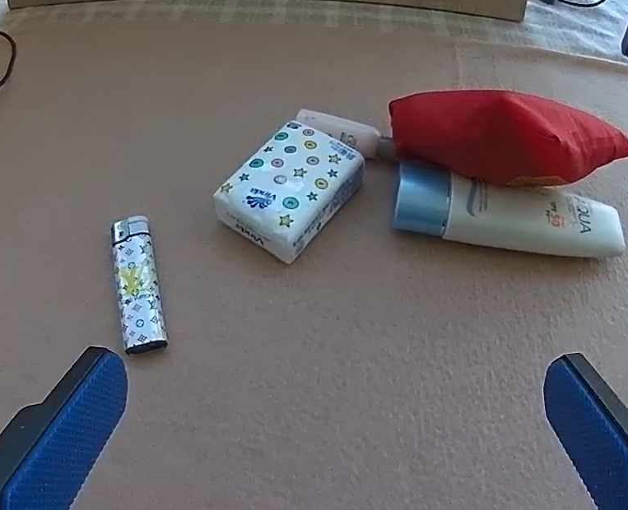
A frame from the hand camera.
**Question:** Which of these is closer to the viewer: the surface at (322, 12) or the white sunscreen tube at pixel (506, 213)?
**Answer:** The white sunscreen tube at pixel (506, 213).

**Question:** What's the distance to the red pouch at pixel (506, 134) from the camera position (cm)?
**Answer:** 23 cm.

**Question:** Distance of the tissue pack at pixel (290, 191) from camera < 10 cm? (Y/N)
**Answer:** N.

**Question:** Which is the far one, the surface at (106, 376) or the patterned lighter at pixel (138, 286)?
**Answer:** The patterned lighter at pixel (138, 286).

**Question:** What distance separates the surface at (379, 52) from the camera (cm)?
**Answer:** 38 cm.

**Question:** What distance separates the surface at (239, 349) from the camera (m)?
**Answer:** 0.25 m.

